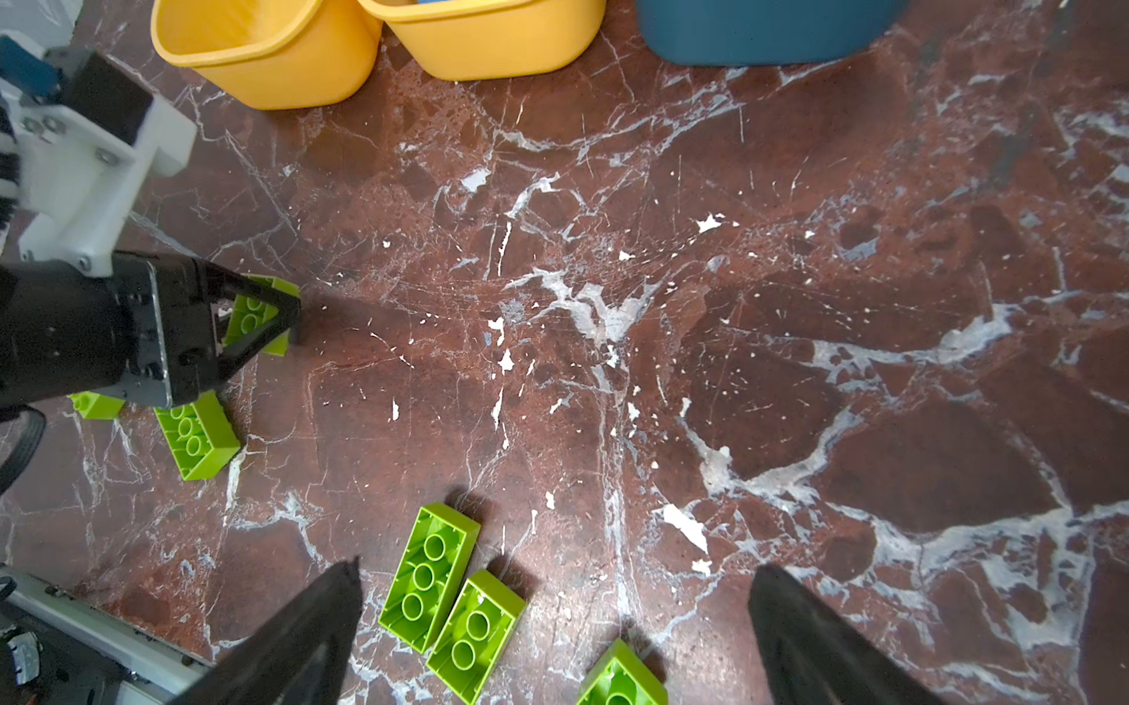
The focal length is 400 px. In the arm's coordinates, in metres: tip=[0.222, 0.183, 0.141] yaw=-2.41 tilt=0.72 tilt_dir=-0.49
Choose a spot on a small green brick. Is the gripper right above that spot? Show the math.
Small green brick: at (444, 534)
Spot straight below the gripper: (614, 500)
Error right in the picture ≈ -0.093 m
Error up in the picture ≈ -0.017 m
Picture right, in the arm's axes = (cos(yaw), sin(yaw)) = (cos(-2.41), sin(-2.41)) = (-0.744, -0.668)
Picture up, in the arm's axes = (-sin(yaw), cos(yaw)) = (0.668, -0.744)
Move = error right · picture right + error up · picture up = -0.093 · (-0.744, -0.668) + (-0.017) · (0.668, -0.744) = (0.058, 0.075) m
Target = tip + move = (0.222, 0.183) + (0.058, 0.075) = (0.280, 0.258) m
Length of the move = √(0.058² + 0.075²) = 0.095 m
Lined up (within 0.02 m)? 0.095 ≥ 0.02, so no
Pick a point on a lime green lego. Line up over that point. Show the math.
Lime green lego: at (480, 625)
Spot straight below the gripper: (614, 500)
Error right in the picture ≈ -0.072 m
Error up in the picture ≈ -0.059 m
Picture right, in the arm's axes = (cos(yaw), sin(yaw)) = (cos(-2.41), sin(-2.41)) = (-0.744, -0.668)
Picture up, in the arm's axes = (-sin(yaw), cos(yaw)) = (0.668, -0.744)
Move = error right · picture right + error up · picture up = -0.072 · (-0.744, -0.668) + (-0.059) · (0.668, -0.744) = (0.014, 0.092) m
Target = tip + move = (0.222, 0.183) + (0.014, 0.092) = (0.236, 0.275) m
Length of the move = √(0.014² + 0.092²) = 0.093 m
Lined up already (within 0.02 m)? 0.093 ≥ 0.02, so no
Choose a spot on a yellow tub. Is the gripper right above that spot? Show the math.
Yellow tub: at (284, 52)
Spot straight below the gripper: (614, 500)
Error right in the picture ≈ -0.201 m
Error up in the picture ≈ 0.270 m
Picture right, in the arm's axes = (cos(yaw), sin(yaw)) = (cos(-2.41), sin(-2.41)) = (-0.744, -0.668)
Picture up, in the arm's axes = (-sin(yaw), cos(yaw)) = (0.668, -0.744)
Move = error right · picture right + error up · picture up = -0.201 · (-0.744, -0.668) + 0.270 · (0.668, -0.744) = (0.330, -0.067) m
Target = tip + move = (0.222, 0.183) + (0.330, -0.067) = (0.552, 0.116) m
Length of the move = √(0.330² + (-0.067)²) = 0.337 m
Lined up (within 0.02 m)? 0.337 ≥ 0.02, so no
